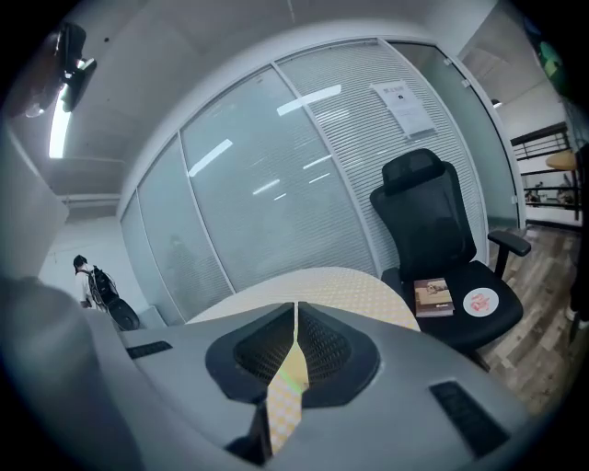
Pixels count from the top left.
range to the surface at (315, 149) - 0.783 m
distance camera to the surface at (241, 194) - 0.917 m
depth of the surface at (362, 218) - 0.780 m
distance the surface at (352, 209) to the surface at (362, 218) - 0.082 m
